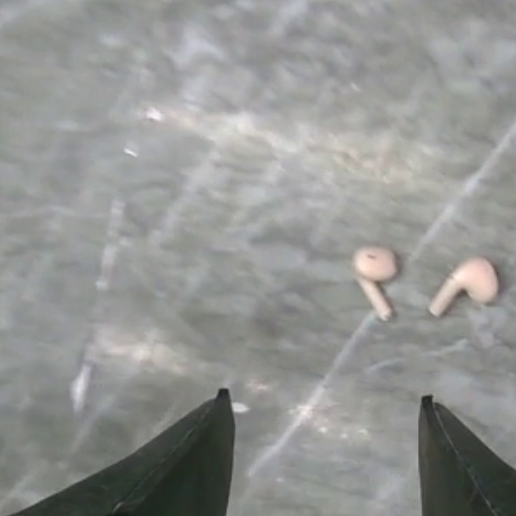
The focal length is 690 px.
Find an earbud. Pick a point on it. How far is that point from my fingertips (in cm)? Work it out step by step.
Where the fingertips would meet: at (322, 416), depth: about 14.9 cm
Earbud: at (476, 278), depth: about 27.5 cm
Ahead = object depth - fingertip depth = 27.5 - 14.9 = 12.6 cm
Right of the fingertips: about 5.7 cm
Down from the fingertips: about -4.0 cm
Distance = sqrt(ahead^2 + right^2 + down^2) = sqrt(12.6^2 + 5.7^2 + (-4.0)^2) = 14.4 cm
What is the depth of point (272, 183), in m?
0.31
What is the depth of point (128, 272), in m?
0.33
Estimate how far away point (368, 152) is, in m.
0.29
